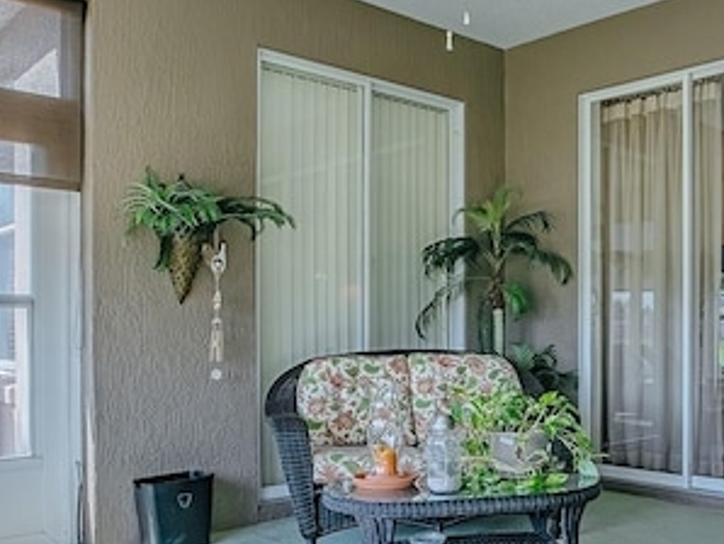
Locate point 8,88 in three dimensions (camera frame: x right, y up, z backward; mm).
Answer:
(-1646, 856, -4377)

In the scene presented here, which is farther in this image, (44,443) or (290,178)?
(290,178)

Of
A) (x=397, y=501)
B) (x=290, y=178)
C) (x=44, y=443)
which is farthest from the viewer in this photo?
(x=290, y=178)

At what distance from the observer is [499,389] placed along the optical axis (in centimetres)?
459

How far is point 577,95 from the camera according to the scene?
226 inches

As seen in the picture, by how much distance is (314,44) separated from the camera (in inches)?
208

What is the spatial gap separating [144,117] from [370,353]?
1746 mm

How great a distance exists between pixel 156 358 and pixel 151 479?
0.63 meters

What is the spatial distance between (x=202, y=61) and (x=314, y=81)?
79 cm

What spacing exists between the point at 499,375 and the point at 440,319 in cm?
123

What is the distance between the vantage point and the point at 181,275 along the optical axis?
4.56 metres

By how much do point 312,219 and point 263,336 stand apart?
80 centimetres

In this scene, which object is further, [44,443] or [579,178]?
[579,178]

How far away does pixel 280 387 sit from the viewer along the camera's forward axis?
4.60m

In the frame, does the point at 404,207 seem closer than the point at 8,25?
No

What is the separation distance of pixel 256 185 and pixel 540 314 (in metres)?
2.27

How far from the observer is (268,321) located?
5.05 metres

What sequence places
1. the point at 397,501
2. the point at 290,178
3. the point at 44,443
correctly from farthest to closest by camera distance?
1. the point at 290,178
2. the point at 44,443
3. the point at 397,501

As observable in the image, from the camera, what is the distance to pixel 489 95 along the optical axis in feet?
20.3

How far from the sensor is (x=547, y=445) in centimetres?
331

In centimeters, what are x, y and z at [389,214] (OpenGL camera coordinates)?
(22, 38, -568)

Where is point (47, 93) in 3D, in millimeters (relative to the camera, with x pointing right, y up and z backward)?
(-1510, 862, -4482)

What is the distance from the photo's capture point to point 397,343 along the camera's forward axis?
5.64 meters
